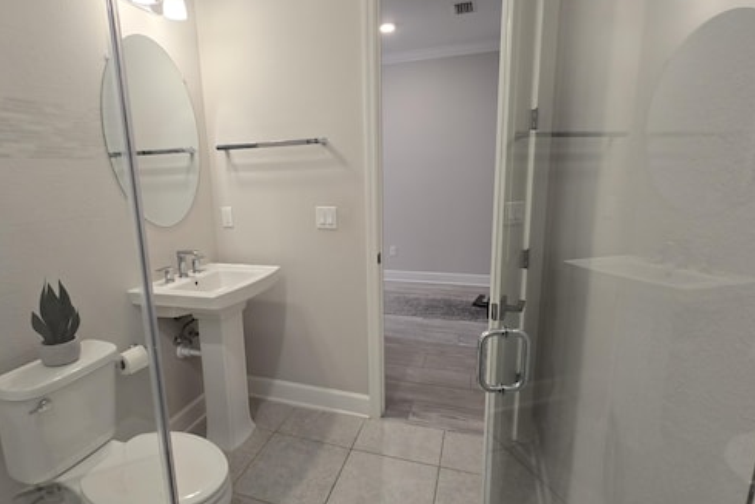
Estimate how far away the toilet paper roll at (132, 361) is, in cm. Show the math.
Edge pixels: (118, 360), (149, 360)
Real span ≈ 9.3 cm
Span in pixels = 149 - 118 = 31 px
Focal length ≈ 370 px
Depth = focal length * real span / span in pixels = 370 * 9.3 / 31 = 111.0 cm
